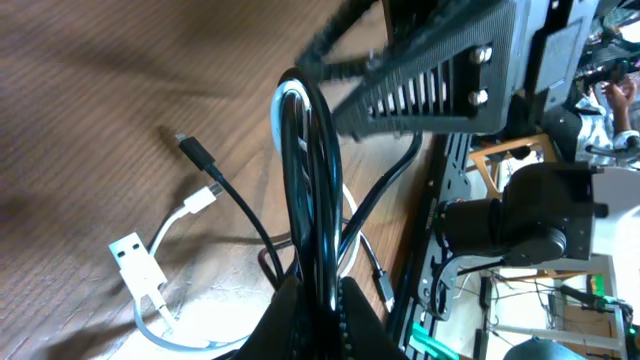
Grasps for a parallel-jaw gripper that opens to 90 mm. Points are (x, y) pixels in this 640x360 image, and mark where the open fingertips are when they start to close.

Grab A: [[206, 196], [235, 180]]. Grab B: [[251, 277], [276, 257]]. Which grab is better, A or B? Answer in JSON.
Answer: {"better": "A", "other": "misses"}

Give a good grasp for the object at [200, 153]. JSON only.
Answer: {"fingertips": [[212, 205], [239, 181]]}

